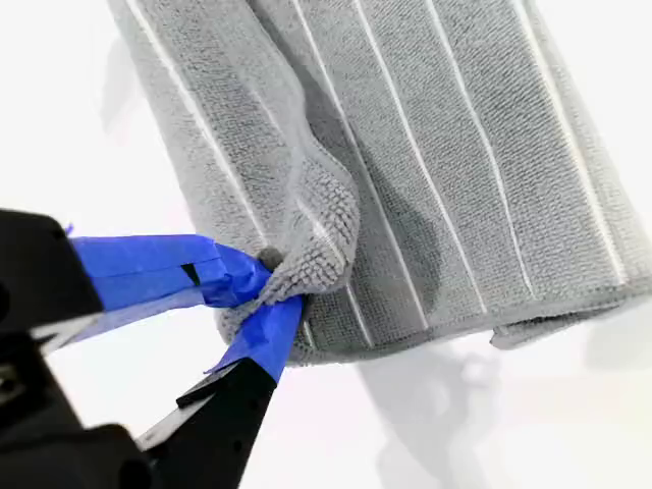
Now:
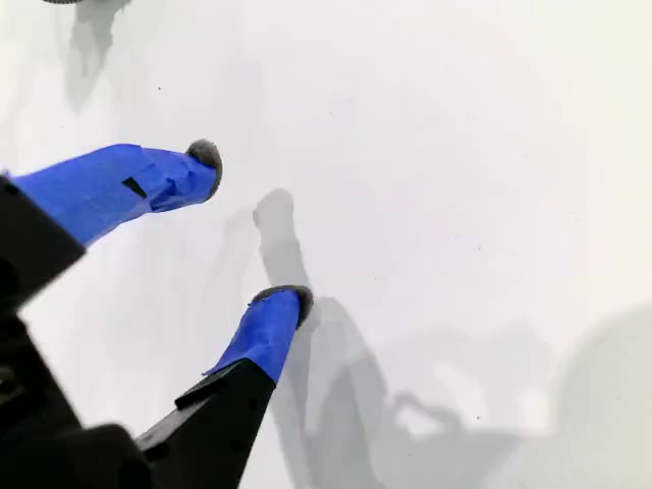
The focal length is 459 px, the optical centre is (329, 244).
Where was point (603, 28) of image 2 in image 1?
out of view
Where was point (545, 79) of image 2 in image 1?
out of view
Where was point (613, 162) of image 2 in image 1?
out of view
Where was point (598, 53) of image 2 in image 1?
out of view
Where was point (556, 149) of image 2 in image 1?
out of view
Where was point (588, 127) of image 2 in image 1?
out of view
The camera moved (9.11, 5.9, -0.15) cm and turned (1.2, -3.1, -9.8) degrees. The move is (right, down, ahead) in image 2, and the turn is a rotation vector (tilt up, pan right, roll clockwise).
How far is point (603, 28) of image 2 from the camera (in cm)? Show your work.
Same point in image 1: out of view, so can't triangulate
Estimated depth ≈ 11.9 cm
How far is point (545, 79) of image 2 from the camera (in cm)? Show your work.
Same point in image 1: out of view, so can't triangulate
Estimated depth ≈ 12.9 cm
